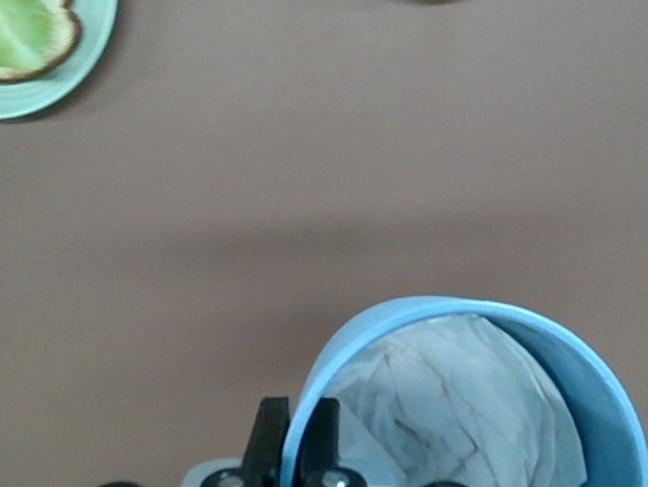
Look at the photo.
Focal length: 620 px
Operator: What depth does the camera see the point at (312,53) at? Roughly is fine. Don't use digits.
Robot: Forty-six centimetres.
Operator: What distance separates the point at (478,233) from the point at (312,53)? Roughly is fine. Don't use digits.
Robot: Nineteen centimetres.
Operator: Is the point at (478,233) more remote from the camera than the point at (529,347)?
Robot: Yes.
